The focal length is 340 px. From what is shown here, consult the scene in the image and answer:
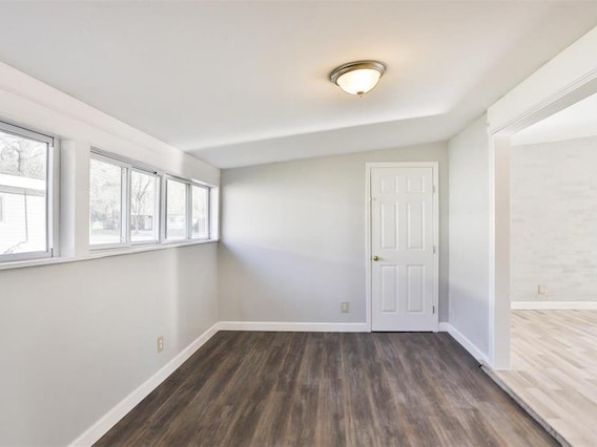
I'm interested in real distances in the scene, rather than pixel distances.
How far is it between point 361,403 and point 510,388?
3.94 ft

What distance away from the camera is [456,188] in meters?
4.12

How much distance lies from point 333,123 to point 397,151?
66.2 inches

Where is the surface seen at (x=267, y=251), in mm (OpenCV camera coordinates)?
(-410, 367, 4500)

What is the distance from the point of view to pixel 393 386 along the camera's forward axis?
9.48ft

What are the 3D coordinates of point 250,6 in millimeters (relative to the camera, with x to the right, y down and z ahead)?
(-189, -859, 1350)

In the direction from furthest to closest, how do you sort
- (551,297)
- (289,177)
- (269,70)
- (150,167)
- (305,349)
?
(551,297) → (289,177) → (305,349) → (150,167) → (269,70)

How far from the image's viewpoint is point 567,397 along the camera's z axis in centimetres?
256

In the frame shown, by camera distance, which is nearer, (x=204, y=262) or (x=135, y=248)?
(x=135, y=248)

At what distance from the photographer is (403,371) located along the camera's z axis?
3179mm

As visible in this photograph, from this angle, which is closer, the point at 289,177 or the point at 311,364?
the point at 311,364

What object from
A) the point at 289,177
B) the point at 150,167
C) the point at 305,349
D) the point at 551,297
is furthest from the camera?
the point at 551,297

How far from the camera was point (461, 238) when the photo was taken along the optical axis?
3.92m

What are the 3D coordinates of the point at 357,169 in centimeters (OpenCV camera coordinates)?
(77, -71, 445)

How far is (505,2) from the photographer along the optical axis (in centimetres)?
150

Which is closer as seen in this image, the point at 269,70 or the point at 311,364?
the point at 269,70

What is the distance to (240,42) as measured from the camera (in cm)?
159

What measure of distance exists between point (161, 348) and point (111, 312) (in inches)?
33.0

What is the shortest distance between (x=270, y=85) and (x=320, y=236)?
2.60m

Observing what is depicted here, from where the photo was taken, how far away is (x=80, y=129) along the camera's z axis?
2029 millimetres

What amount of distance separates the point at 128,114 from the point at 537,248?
19.1 ft

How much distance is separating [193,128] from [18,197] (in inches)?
52.3

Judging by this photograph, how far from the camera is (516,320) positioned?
4.70m
